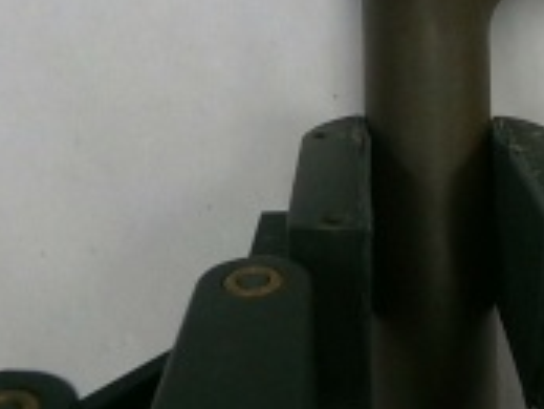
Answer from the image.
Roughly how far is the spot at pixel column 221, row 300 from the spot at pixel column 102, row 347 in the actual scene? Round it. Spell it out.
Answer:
two inches
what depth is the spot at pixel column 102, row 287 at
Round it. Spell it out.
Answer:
five inches
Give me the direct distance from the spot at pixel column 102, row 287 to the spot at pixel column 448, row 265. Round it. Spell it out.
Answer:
two inches
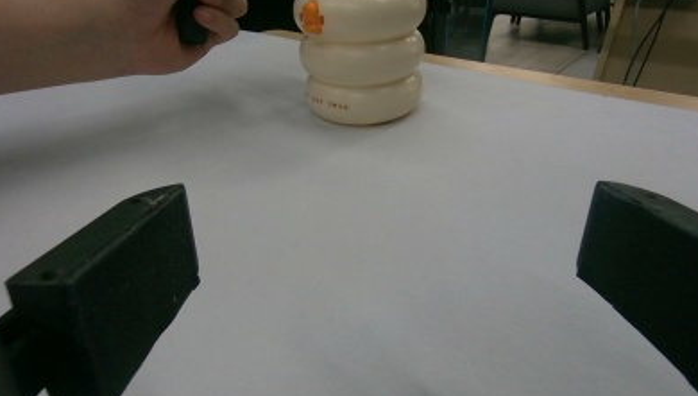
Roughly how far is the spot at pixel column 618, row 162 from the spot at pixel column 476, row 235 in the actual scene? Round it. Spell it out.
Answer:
five inches
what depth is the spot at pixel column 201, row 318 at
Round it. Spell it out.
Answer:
seven inches
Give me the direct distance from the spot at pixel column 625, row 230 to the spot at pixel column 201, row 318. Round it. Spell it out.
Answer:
six inches
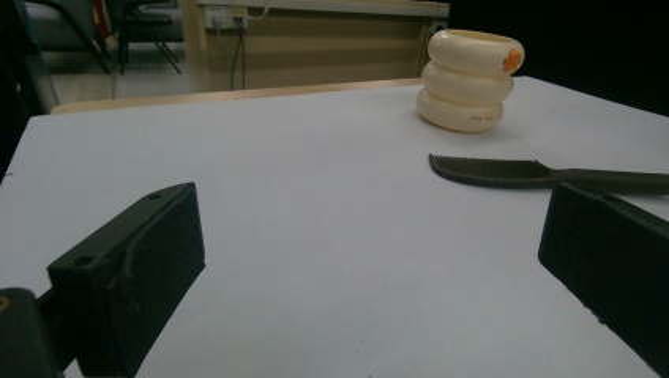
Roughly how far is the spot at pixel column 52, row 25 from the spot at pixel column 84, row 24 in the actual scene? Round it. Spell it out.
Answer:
nine inches
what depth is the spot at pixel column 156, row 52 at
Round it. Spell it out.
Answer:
one hundred thirty-six inches
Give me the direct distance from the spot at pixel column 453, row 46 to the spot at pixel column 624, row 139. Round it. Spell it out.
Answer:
ten inches
